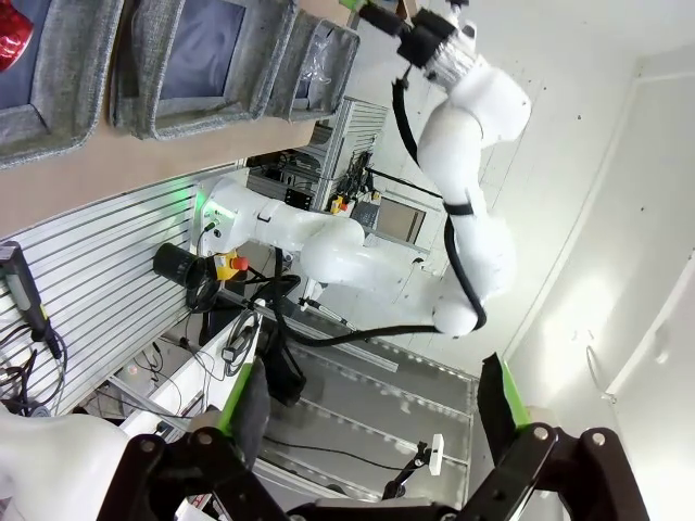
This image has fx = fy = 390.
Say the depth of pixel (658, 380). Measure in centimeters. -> Around 146.8 cm.
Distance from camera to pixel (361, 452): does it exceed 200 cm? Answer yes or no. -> Yes.
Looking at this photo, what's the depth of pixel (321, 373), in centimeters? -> Looks like 362.0 cm.
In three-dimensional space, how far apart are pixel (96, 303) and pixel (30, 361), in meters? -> ~0.198 m
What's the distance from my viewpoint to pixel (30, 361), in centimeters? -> Approximately 50.4 cm.
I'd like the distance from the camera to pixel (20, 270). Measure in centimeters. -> Pixel (20, 270) sits about 42.5 cm away.
